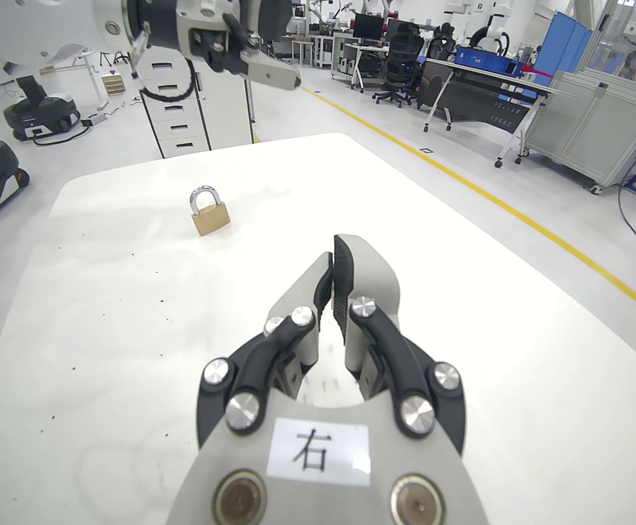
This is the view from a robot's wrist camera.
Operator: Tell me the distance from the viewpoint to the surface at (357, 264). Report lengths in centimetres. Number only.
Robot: 9.8
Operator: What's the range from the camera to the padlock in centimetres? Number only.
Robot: 31.6
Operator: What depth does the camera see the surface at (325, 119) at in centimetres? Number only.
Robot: 304.1
